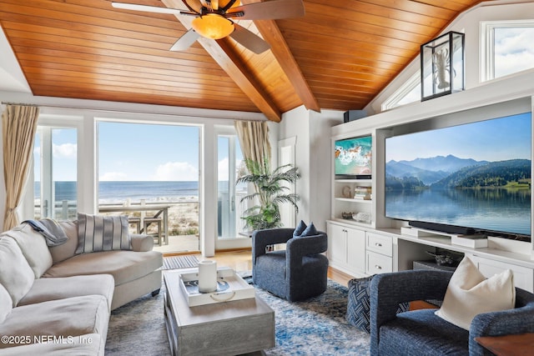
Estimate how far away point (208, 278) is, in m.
2.545
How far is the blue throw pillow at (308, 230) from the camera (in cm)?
366.4
